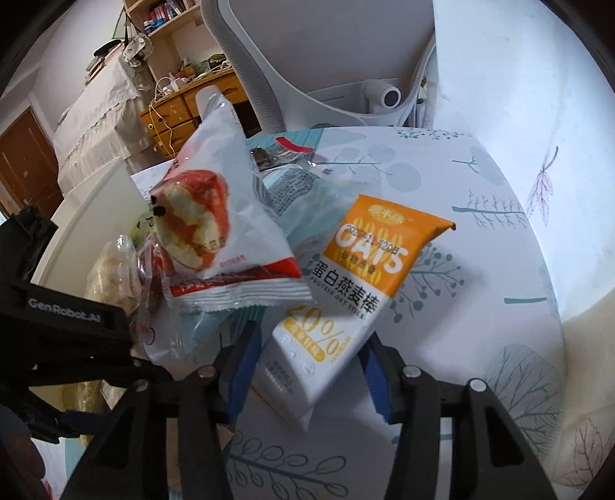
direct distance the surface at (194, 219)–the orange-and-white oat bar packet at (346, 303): 7.1 centimetres.
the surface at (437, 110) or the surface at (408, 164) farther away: The surface at (437, 110).
